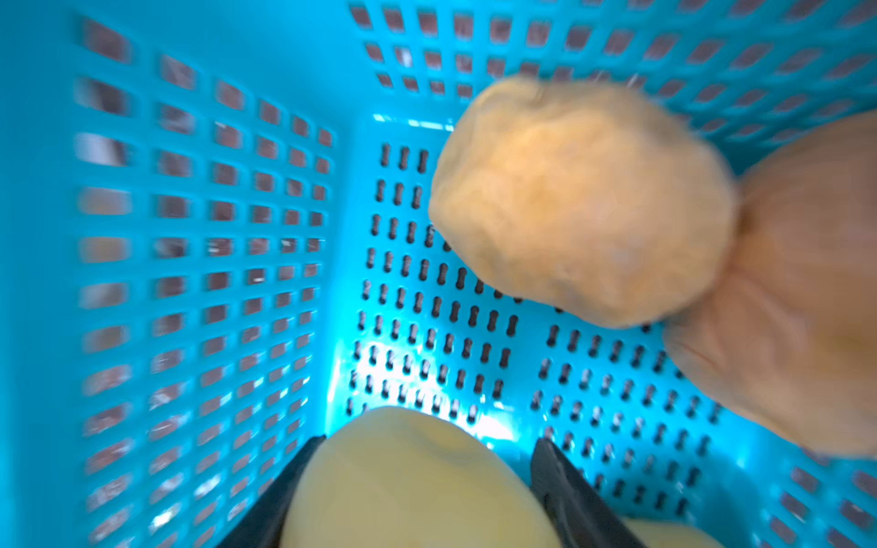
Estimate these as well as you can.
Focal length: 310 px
the pale yellow potato near <583, 204> camera distance: 8 cm.
true length of the pale yellow potato near <583, 204>: 8 cm.
